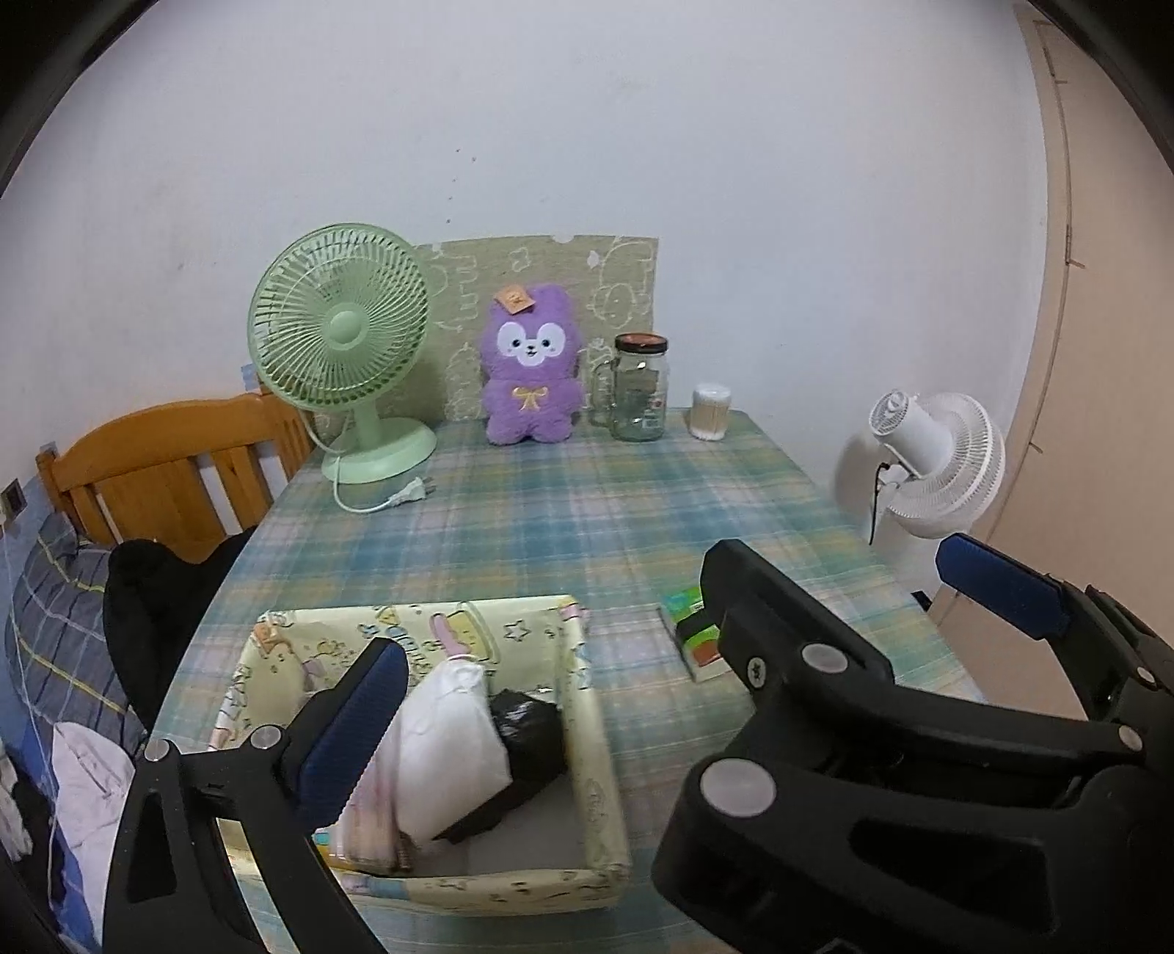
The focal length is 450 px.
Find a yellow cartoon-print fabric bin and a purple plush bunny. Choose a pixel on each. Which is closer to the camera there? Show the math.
Yellow cartoon-print fabric bin: at (527, 641), depth ~ 24.6 cm
Purple plush bunny: at (532, 395), depth ~ 57.4 cm
Depths: 24.6 < 57.4
Closer to the camera: yellow cartoon-print fabric bin
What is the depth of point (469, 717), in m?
0.204
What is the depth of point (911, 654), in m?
0.305
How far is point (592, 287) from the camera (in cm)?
60.2
